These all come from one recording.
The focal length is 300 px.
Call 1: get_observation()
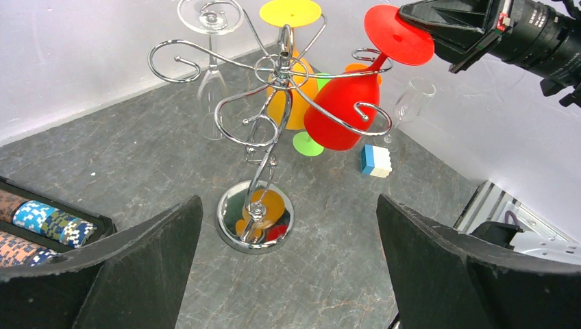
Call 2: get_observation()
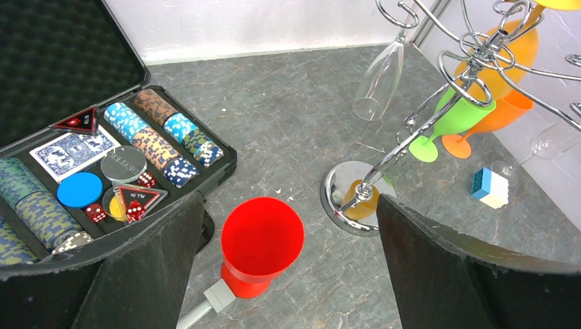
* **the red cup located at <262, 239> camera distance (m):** 0.340
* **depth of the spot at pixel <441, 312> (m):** 0.085
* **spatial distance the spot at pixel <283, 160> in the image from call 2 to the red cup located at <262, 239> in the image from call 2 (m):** 0.234
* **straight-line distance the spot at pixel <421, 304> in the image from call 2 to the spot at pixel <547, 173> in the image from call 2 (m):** 0.801
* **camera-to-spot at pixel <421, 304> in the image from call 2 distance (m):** 0.099
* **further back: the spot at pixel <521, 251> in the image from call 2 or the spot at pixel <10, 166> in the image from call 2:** spot at pixel <521, 251> in the image from call 2
